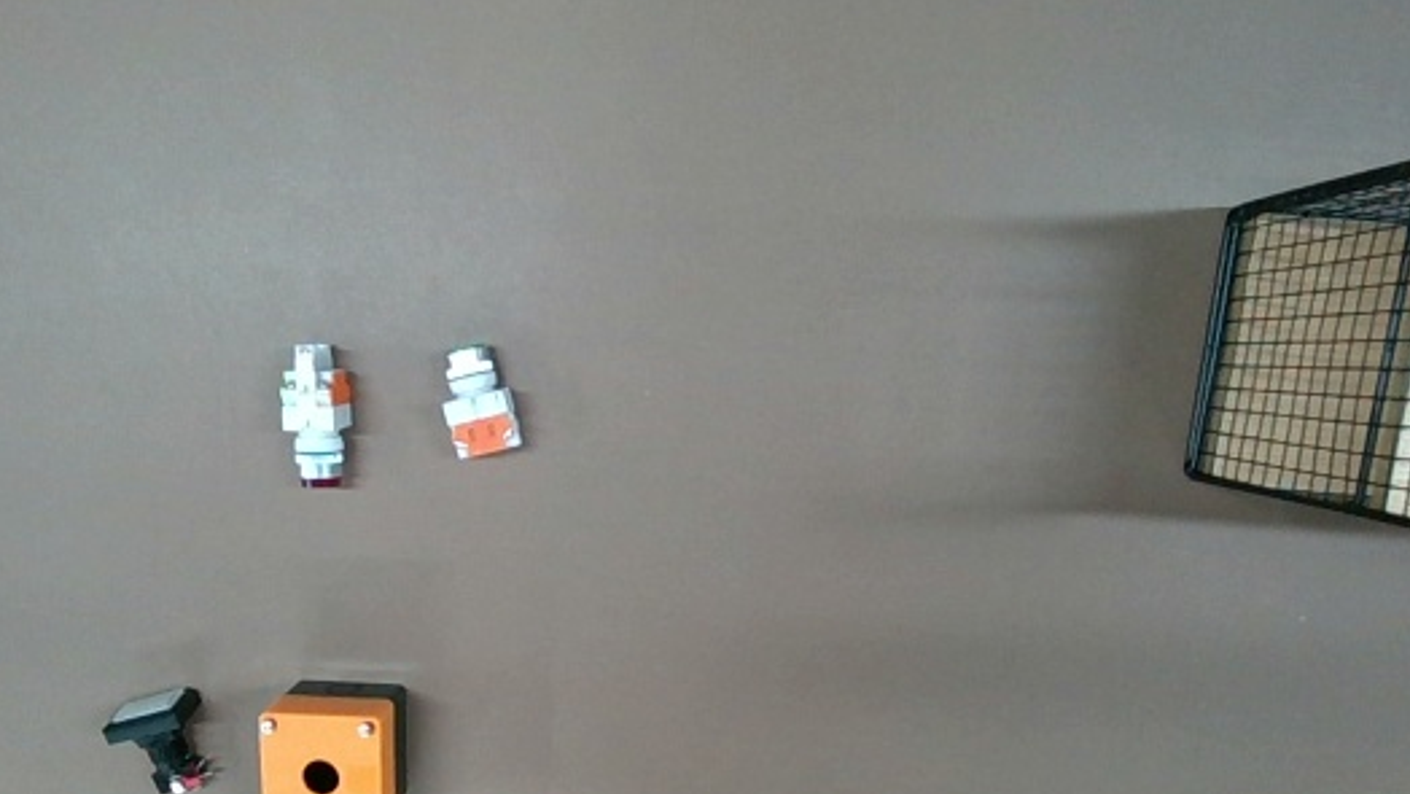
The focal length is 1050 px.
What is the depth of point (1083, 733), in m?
0.658
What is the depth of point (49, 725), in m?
0.676
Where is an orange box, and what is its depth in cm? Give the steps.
Pixel: (335, 763)
Edges: (262, 761), (404, 761)
Span in the image = 404 − 262 = 142 px
Actual span ≈ 8.3 cm
Depth = focal length × actual span ÷ span in the image = 1050 × 8.3 ÷ 142 = 61.4 cm
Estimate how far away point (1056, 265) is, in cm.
60.7
